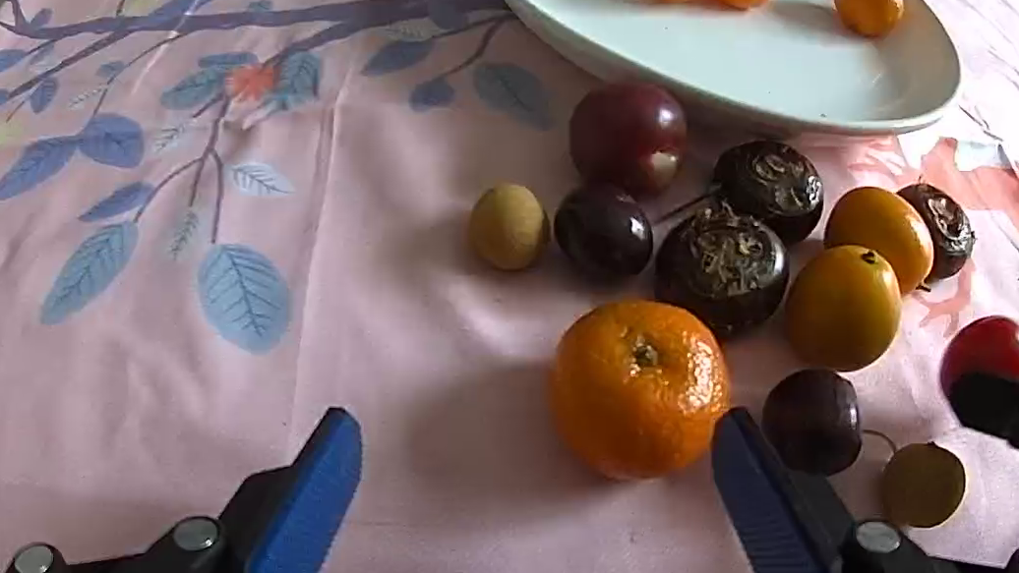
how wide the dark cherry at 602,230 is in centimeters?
3 centimetres.

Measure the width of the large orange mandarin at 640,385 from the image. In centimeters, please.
4 centimetres.

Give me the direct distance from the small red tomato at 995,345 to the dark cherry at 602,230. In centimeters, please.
12 centimetres.

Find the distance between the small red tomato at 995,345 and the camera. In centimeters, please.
13 centimetres.

